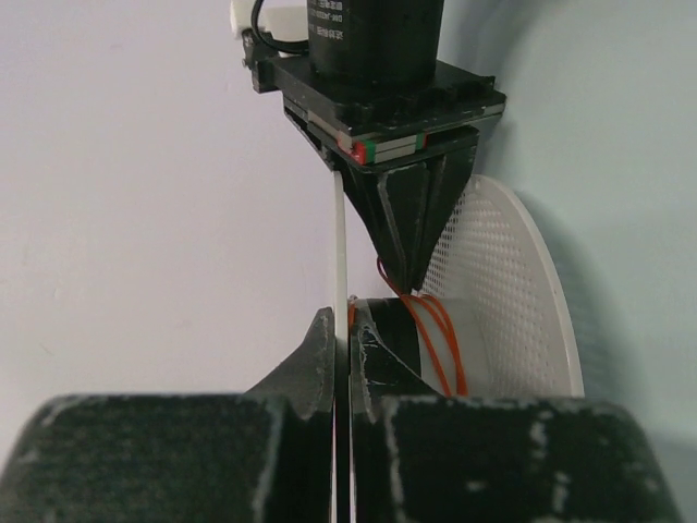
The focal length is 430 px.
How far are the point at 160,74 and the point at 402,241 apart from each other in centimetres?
31.9

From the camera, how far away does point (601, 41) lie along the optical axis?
0.14 metres

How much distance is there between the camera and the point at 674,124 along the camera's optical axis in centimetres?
11.4

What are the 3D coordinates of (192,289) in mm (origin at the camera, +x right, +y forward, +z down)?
(-132, 351, 20)

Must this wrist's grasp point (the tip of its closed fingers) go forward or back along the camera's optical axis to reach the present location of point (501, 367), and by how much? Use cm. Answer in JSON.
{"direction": "forward", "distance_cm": 2.1}

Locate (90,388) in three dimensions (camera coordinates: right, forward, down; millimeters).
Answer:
(-200, 322, 94)

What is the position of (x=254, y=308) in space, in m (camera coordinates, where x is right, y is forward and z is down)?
(-0.082, 0.357, 0.037)

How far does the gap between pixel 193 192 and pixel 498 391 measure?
301 millimetres

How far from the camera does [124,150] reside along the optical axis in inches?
14.38

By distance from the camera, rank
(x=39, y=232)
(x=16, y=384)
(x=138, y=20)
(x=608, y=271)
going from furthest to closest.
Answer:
(x=138, y=20), (x=39, y=232), (x=16, y=384), (x=608, y=271)

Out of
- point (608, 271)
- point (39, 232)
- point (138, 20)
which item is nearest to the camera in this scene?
point (608, 271)

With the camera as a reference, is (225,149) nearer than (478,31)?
No

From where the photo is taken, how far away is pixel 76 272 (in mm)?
338

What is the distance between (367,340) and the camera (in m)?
0.11

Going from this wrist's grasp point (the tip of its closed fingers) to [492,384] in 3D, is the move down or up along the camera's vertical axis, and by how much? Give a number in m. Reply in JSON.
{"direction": "down", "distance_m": 0.032}

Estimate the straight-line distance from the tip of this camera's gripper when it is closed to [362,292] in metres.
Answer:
0.23

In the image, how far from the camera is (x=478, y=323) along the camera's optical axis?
19.2cm

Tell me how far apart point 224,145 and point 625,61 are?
0.33 metres

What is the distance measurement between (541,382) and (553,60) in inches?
4.63

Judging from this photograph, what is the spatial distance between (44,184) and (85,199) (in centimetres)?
3.5

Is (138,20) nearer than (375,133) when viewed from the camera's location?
No

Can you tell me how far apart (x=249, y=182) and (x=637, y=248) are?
0.32 meters

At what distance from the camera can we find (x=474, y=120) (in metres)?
0.18

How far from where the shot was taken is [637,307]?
0.420ft

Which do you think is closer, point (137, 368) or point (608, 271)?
point (608, 271)

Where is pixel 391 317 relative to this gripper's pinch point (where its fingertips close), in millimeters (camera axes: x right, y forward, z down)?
(19, 40, 6)

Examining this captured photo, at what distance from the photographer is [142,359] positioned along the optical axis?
0.33 meters
